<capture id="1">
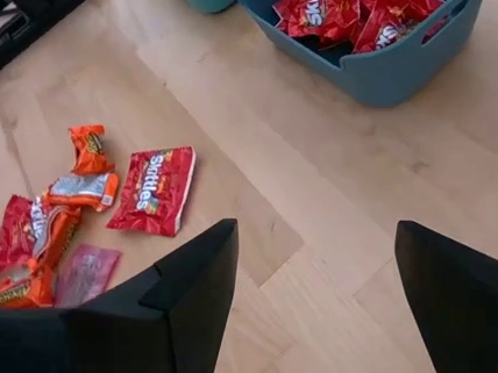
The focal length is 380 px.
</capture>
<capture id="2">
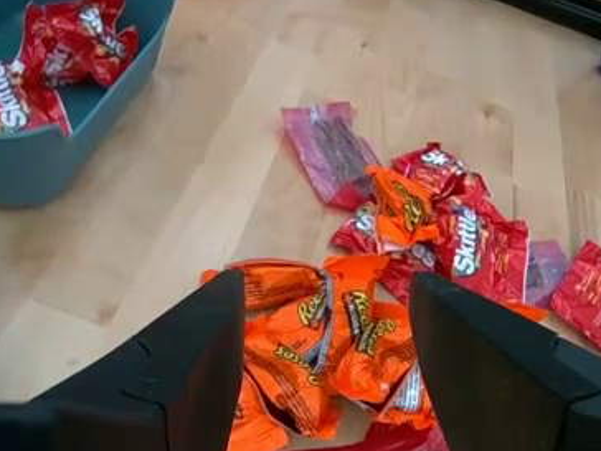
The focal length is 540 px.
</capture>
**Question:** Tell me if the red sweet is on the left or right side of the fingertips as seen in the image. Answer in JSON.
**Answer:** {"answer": "right"}

